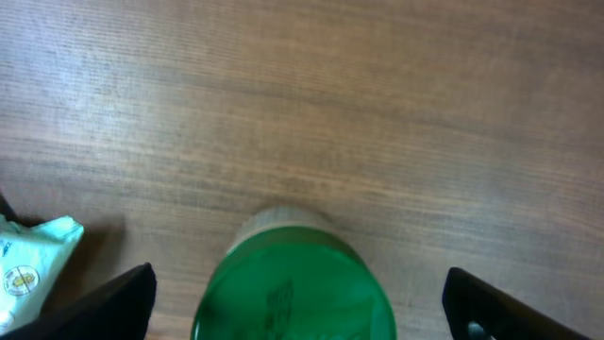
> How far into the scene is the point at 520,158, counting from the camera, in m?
0.188
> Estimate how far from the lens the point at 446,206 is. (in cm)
18.5
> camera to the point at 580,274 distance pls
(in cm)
19.2
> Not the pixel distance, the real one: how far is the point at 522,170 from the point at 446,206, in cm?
5.3
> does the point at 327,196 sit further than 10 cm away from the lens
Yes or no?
Yes
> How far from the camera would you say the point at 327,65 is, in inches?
7.1
